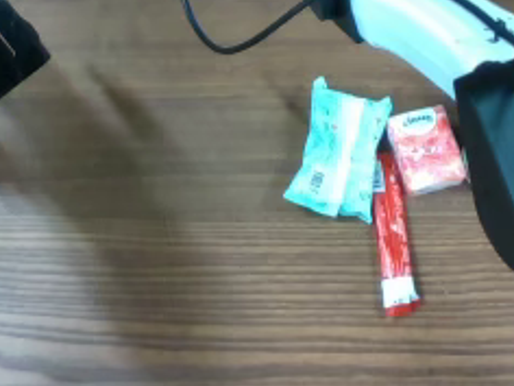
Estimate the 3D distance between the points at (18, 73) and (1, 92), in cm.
2.2
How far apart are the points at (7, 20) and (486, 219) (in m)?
0.418
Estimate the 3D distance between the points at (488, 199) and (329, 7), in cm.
22.3
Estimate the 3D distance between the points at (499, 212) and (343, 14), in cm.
23.4
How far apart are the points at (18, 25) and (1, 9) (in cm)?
2.1
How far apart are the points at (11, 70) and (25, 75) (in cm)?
1.4
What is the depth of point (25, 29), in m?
0.804
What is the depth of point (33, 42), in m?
0.806
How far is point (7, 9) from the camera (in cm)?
80.8
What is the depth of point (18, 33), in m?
0.805
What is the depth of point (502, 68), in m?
0.555
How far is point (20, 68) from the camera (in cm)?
79.7
